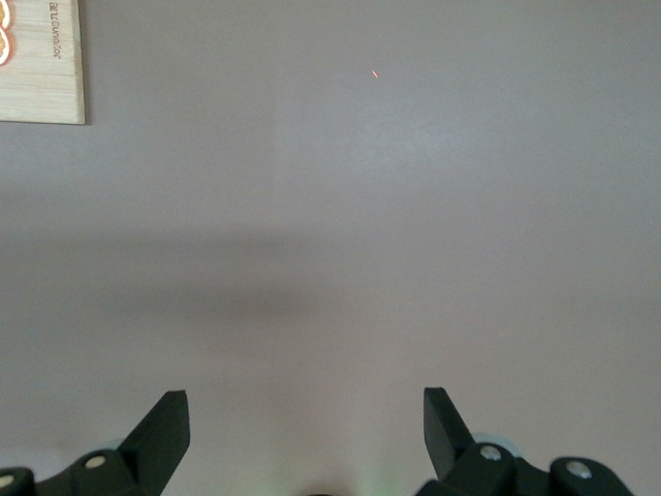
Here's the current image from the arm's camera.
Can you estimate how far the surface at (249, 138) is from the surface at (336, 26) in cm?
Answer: 19.9
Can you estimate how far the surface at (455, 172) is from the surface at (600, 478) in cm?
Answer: 54.4
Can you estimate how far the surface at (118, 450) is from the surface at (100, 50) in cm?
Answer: 61.9
